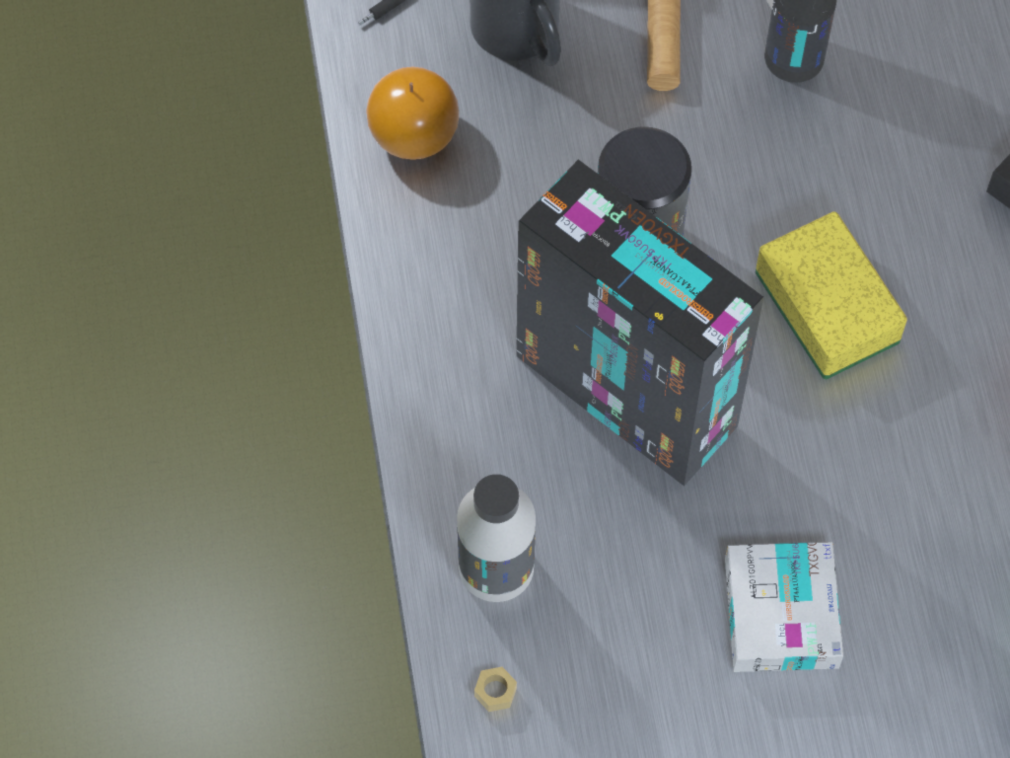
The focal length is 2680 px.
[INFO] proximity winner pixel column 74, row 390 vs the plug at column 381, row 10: plug at column 381, row 10
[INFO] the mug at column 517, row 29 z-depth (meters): 2.0
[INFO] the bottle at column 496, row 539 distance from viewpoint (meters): 1.8
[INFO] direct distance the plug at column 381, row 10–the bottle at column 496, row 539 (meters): 0.5
